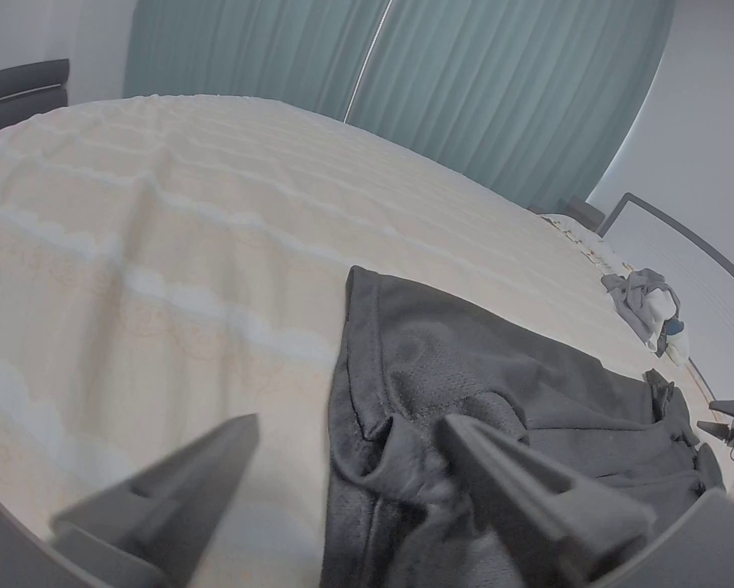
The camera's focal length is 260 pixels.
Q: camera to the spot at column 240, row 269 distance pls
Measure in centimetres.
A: Approximately 13.0 centimetres.
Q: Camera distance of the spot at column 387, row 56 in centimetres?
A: Looks like 114.5 centimetres.
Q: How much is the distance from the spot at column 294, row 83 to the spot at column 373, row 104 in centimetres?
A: approx 48.6 centimetres
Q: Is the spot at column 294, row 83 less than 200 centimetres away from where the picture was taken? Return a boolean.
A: true
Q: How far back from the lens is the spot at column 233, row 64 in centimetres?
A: It's roughly 116.2 centimetres from the lens.
